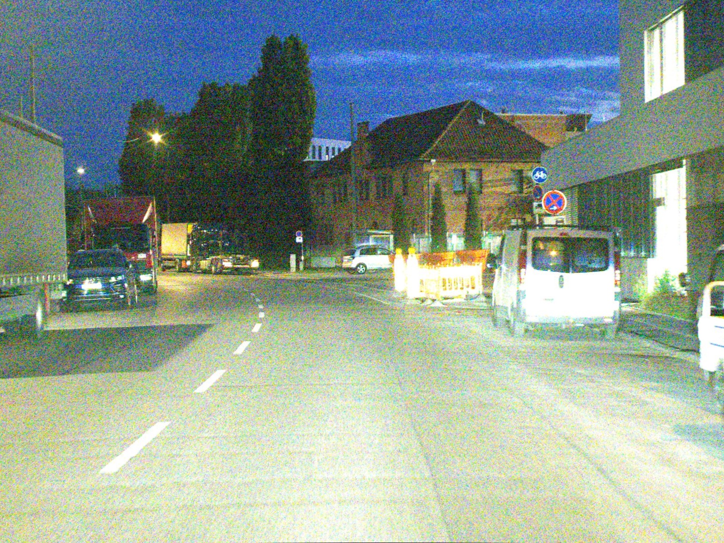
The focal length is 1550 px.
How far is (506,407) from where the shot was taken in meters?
15.5

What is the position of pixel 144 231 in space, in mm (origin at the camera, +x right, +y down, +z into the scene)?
(-7834, -1437, 55887)

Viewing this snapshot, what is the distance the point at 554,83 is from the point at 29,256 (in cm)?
1669

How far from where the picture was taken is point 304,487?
1030cm

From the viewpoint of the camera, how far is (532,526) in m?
8.77

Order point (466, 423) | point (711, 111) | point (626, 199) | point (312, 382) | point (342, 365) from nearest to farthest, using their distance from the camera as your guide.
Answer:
point (466, 423), point (312, 382), point (342, 365), point (711, 111), point (626, 199)

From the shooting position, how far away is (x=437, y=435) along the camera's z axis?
43.4 ft

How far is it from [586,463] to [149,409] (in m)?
5.47

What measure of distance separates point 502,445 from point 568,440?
64 cm

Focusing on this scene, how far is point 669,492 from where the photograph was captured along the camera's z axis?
10.1 metres

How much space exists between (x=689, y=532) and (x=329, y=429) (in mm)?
5376

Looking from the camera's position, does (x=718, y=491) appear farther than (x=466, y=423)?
No

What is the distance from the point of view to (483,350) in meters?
24.8

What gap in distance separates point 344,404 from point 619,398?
3.09m

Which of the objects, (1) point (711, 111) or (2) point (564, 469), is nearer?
(2) point (564, 469)

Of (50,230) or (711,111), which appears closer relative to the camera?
(50,230)

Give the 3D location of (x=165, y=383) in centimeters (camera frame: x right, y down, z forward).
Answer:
(-234, 133, 1856)

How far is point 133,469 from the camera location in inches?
433

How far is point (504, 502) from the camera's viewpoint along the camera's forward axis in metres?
9.63

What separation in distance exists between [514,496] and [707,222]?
79.6 ft

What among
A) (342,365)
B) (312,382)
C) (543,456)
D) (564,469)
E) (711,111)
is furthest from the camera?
(711,111)

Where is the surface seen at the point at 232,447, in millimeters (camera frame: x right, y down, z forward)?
(-1035, 1398, 12436)

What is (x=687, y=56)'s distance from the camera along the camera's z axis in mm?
36449
